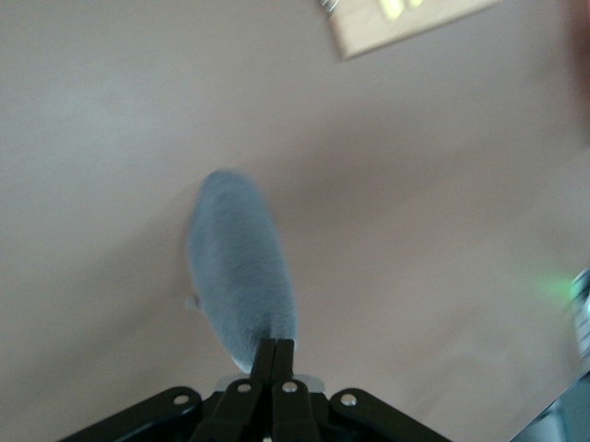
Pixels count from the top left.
Can you see the cloth?
yes
how far is pixel (232, 157) from pixel (100, 320) in real life
(Unit: centimeters)
About 26.2 cm, straight-line.
